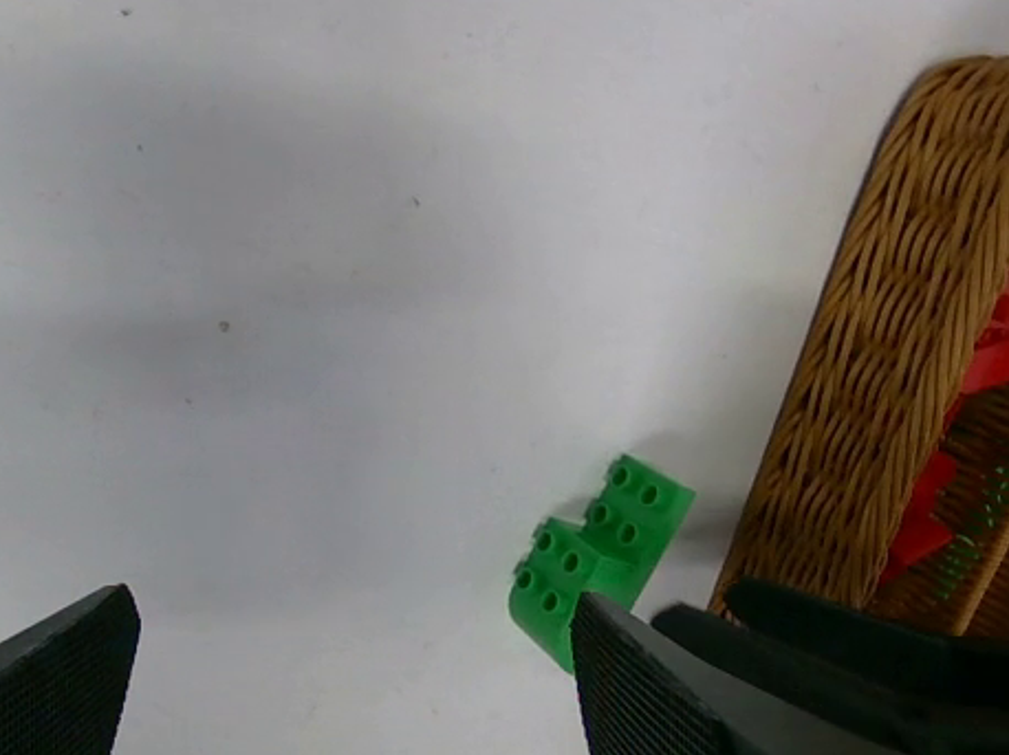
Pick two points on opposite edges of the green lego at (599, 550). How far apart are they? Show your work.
True span ≈ 7.5 cm
Edge pixels: (526, 632), (665, 478)
Span in pixels = √((665 − 526)² + (632 − 478)²) = 207 px
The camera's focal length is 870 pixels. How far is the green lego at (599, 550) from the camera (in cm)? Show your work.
Depth = focal length × true span ÷ span in pixels = 870 × 7.5 ÷ 207 = 31.5 cm
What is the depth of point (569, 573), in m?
0.302
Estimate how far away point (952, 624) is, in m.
0.384
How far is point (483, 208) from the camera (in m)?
0.251
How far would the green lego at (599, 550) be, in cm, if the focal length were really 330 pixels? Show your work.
Depth = focal length × true span ÷ span in pixels = 330 × 7.5 ÷ 207 = 12.0 cm
